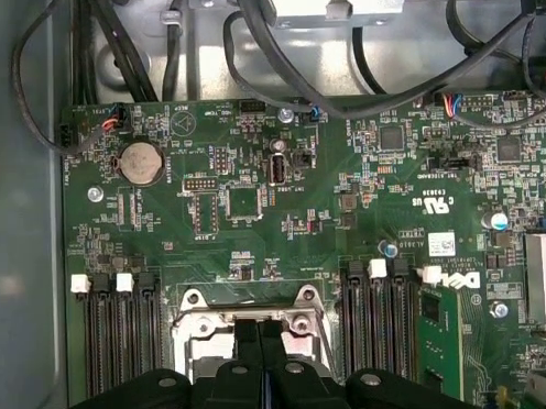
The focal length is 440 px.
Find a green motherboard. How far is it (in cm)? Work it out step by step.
Pixel: (244, 202)
Opposite edges: (65, 252), (526, 257)
Size in the image = √((526 - 65)² + (257 - 252)²) = 461 px
True size ≈ 22.6 cm
Distance from the camera = focal length · true size / size in the image = 440 · 22.6 / 461 = 21.6 cm
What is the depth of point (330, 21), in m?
0.14
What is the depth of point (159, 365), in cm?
20.9
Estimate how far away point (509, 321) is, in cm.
21.1
